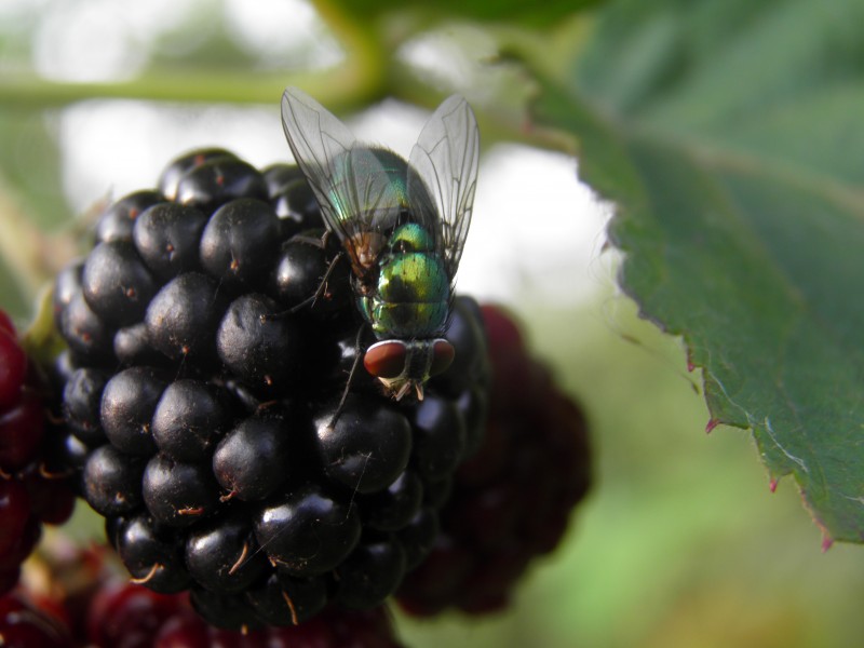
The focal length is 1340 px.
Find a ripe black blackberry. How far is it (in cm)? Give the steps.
Position in the image: (248, 402)
Endpoints: (135, 194), (365, 609)
Size in pixels = √((365 − 135)² + (609 − 194)²) = 474 px
Real size ≈ 2.1 cm
Distance = focal length × real size / size in pixels = 1340 × 2.1 / 474 = 5.9 cm
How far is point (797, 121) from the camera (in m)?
0.086
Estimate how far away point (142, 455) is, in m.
0.060
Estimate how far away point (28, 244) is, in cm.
8.0
